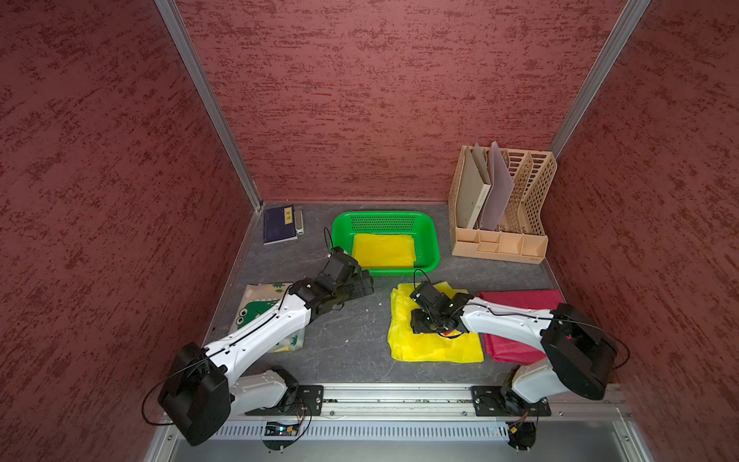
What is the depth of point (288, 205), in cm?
121.7
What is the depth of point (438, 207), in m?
1.226
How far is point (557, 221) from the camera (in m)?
1.055
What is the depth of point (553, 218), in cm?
106.7
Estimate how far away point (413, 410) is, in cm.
74.4
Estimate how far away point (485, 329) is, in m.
0.575
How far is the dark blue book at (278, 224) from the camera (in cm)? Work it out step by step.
Real size ≈ 13.1 cm
Opposite edges: (262, 227), (295, 221)
Size in the image = √((295 − 262)² + (227 − 221)²) = 34 px
Focal length ≈ 280 px
Depth = focal length × real size ÷ size in the image = 280 × 13.1 ÷ 34 = 107.9 cm
